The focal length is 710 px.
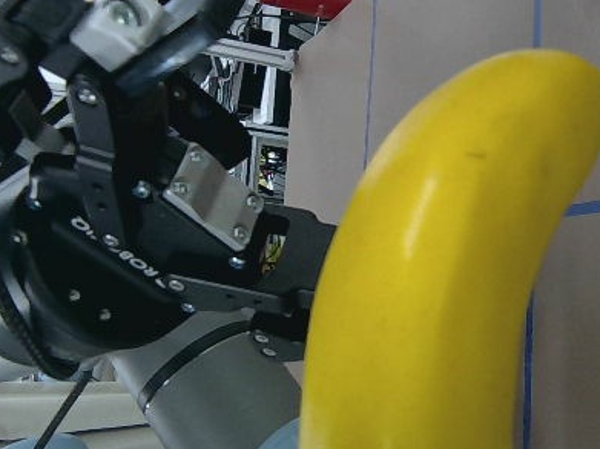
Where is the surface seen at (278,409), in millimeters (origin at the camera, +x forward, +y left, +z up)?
(344, 10, -89)

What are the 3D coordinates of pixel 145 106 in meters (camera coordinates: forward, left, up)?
(0.194, 0.042, 0.032)

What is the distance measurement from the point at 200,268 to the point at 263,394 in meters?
0.129

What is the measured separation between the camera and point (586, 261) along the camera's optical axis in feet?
1.877

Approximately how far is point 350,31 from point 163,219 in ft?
3.231

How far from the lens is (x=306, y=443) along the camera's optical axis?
105 mm

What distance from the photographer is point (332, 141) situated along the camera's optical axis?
1.185 m

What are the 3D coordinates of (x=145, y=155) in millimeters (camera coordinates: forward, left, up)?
(209, 45, 20)

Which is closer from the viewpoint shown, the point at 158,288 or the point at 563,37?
the point at 158,288

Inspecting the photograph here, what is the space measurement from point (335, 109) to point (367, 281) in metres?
1.102

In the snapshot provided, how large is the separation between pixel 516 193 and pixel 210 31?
0.084 meters

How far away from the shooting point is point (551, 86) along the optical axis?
11.3cm

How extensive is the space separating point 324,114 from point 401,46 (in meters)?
0.299

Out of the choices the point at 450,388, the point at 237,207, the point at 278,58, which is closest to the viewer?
the point at 450,388

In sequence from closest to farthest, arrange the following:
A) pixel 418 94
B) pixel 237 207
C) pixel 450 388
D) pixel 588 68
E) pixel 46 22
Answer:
1. pixel 450 388
2. pixel 588 68
3. pixel 46 22
4. pixel 237 207
5. pixel 418 94

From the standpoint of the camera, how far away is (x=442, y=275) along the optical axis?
97mm

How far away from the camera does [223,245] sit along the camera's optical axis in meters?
0.227

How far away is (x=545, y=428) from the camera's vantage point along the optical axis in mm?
604

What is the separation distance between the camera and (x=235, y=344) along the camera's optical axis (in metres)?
0.354

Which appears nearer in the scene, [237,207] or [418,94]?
[237,207]

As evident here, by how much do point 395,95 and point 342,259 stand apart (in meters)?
0.882

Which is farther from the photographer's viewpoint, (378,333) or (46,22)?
(46,22)

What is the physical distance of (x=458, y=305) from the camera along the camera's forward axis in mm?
97
